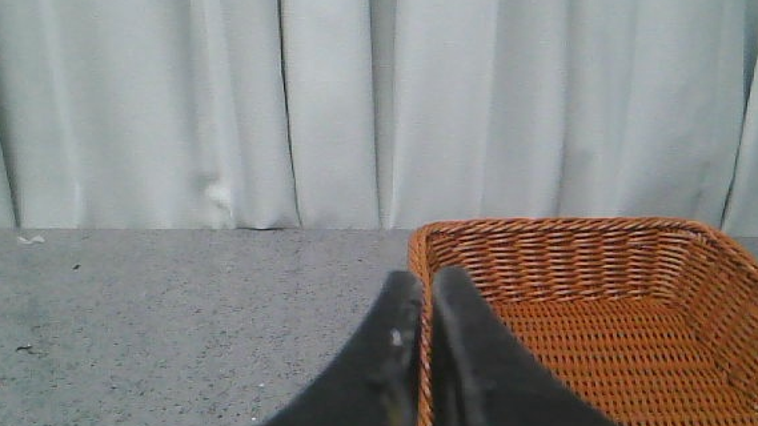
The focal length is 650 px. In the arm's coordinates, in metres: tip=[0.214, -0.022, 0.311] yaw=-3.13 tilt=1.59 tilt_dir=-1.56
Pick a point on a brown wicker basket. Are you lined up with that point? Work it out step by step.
Brown wicker basket: at (690, 268)
Going straight down, the gripper lands: below the image
Error right in the image ~ 0.220 m
Error up in the image ~ 0.351 m
Image right, in the arm's axes = (cos(yaw), sin(yaw)) = (cos(-3.13), sin(-3.13)) = (-1.000, -0.012)
Image up, in the arm's axes = (-sin(yaw), cos(yaw)) = (0.012, -1.000)
Move = error right * image right + error up * image up = 0.220 * (-1.000, -0.012) + 0.351 * (0.012, -1.000) = (-0.216, -0.354) m
New position = tip + move = (0.214, -0.022) + (-0.216, -0.354) = (-0.002, -0.376) m
Length of the move = sqrt((-0.216)**2 + (-0.354)**2) = 0.415 m
Lined up (within 0.02 m)? 0.415 >= 0.02, so no
